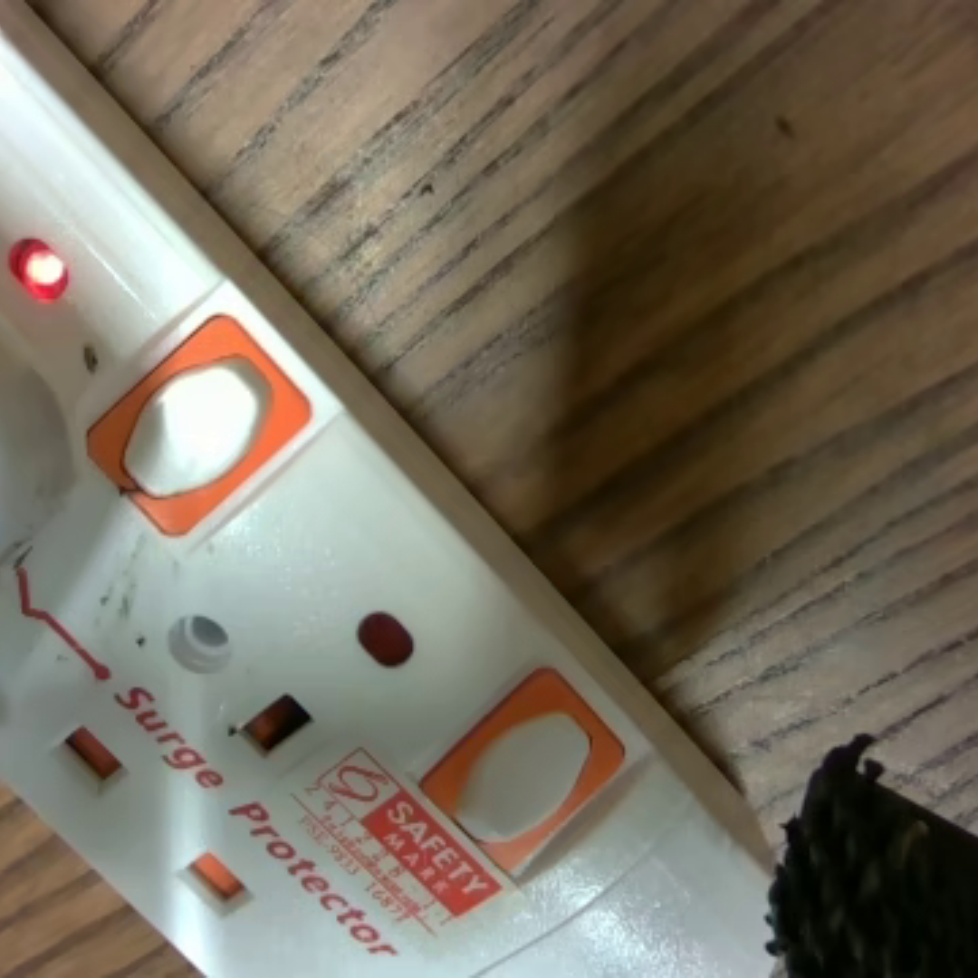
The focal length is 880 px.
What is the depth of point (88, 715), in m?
0.108
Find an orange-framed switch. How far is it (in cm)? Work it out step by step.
Location: (194, 430)
Edges: (125, 492), (273, 359)
Span in pixels = sqrt((273 - 125)**2 + (492 - 359)**2) = 199 px
Physical span ~ 2.2 cm
Depth = focal length * physical span / span in pixels = 880 * 2.2 / 199 = 9.7 cm
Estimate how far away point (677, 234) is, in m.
0.106
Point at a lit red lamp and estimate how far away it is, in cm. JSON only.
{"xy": [39, 267], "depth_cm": 9.5}
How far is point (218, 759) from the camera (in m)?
0.106
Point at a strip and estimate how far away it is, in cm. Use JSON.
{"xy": [327, 683], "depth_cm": 10.2}
